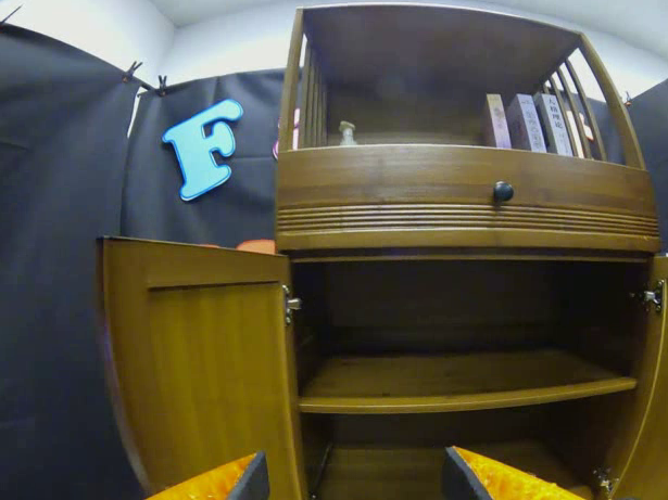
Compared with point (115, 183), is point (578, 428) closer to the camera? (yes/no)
Yes.
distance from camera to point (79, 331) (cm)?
66 centimeters.
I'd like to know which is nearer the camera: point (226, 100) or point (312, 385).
Point (312, 385).
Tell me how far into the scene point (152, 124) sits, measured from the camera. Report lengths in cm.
92 centimeters.
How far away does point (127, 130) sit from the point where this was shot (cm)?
86 centimeters.
